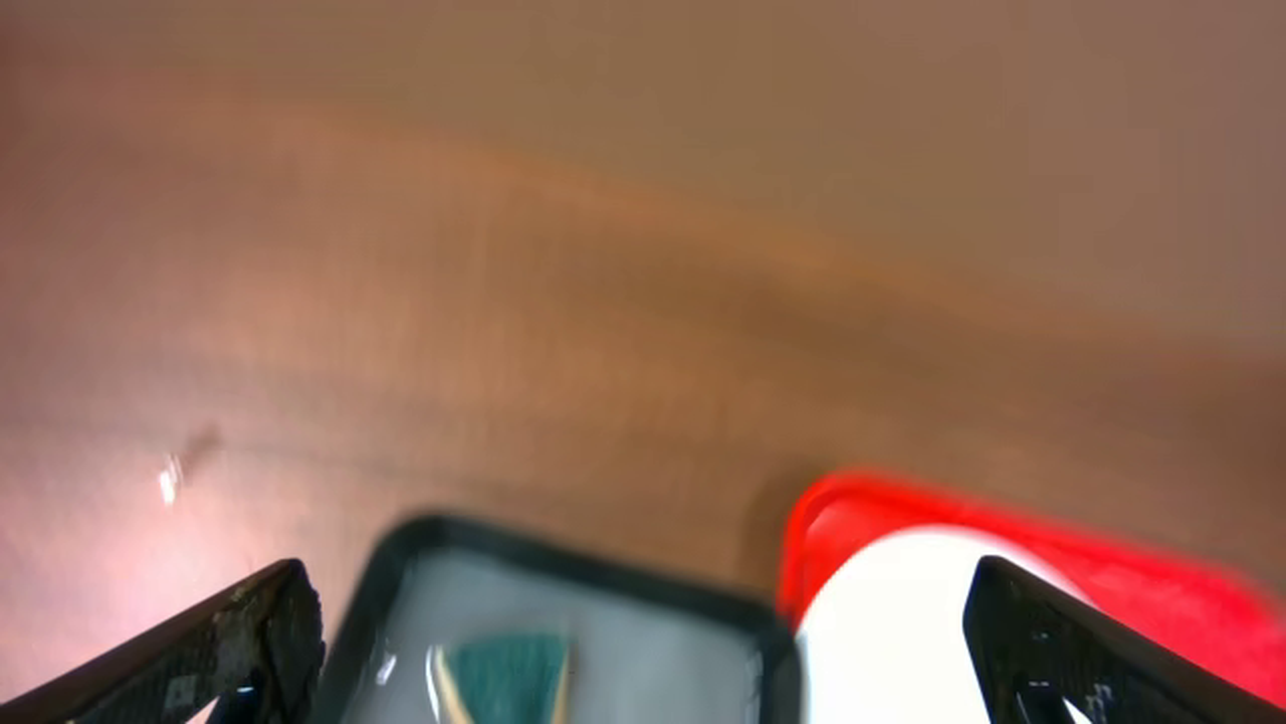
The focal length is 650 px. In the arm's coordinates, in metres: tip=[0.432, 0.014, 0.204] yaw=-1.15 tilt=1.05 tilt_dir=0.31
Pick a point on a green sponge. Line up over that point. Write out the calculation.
Green sponge: pixel (503, 672)
Spot straight below the gripper: (539, 721)
Gap right in the image ≈ -0.017 m
Gap up in the image ≈ 0.015 m
Image right, in the arm's axes = (cos(yaw), sin(yaw)) = (cos(-1.15), sin(-1.15)) = (0.408, -0.913)
Image up, in the arm's axes = (-sin(yaw), cos(yaw)) = (0.913, 0.408)
Move = gap right * image right + gap up * image up = -0.017 * (0.408, -0.913) + 0.015 * (0.913, 0.408) = (0.007, 0.022) m
New position = tip + move = (0.432, 0.014) + (0.007, 0.022) = (0.439, 0.036) m
Distance to move = sqrt(0.007^2 + 0.022^2) = 0.023 m
Already lined up (within 0.02 m)? 0.023 >= 0.02, so no
